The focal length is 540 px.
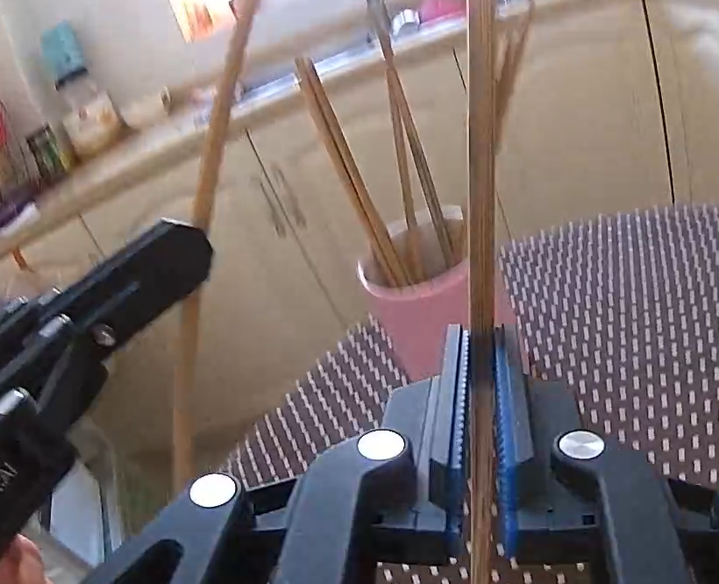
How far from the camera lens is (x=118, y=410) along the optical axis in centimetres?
133.1

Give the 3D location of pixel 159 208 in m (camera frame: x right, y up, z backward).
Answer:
(-0.438, 0.163, -1.103)

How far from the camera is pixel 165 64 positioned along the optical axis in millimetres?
1456

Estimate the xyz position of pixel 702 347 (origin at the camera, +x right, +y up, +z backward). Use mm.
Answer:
(221, -45, -303)

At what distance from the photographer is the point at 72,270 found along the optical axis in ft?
3.79

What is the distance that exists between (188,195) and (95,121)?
573 mm

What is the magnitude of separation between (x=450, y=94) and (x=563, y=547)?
105.3cm

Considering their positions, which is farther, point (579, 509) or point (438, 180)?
point (438, 180)

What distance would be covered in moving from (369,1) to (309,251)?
71.3 centimetres

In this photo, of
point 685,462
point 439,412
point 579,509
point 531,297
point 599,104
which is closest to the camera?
point 579,509

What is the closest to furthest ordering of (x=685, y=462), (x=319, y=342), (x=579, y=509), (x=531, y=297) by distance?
(x=579, y=509) → (x=685, y=462) → (x=531, y=297) → (x=319, y=342)

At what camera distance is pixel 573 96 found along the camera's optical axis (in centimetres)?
103.1

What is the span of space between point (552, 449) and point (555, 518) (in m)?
0.01

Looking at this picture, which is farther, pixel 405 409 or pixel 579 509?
pixel 405 409

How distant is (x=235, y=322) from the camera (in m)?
1.26

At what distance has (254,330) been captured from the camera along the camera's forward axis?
127.3 centimetres

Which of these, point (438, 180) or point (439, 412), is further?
point (438, 180)

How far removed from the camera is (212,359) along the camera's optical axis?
4.296ft

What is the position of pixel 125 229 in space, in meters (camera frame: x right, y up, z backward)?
(-0.525, 0.118, -1.119)

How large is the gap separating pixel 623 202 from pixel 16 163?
65.26 inches

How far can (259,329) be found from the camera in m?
1.27

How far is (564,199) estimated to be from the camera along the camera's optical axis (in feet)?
3.82

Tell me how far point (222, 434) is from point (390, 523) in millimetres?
1478
